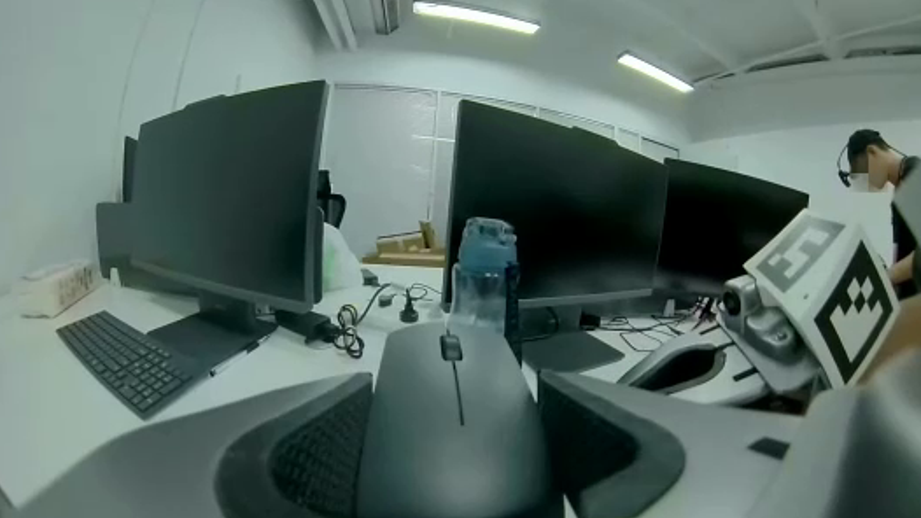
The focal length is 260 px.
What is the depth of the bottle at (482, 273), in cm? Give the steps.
True size ≈ 5.9 cm
Opposite edges: (455, 269), (506, 278)
Apparent size = √((506 − 455)² + (278 − 269)²) = 52 px
Distance = focal length × true size / apparent size = 260 × 5.9 / 52 = 29.5 cm
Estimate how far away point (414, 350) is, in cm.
9.7
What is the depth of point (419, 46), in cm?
261.2
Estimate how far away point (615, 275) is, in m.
0.506
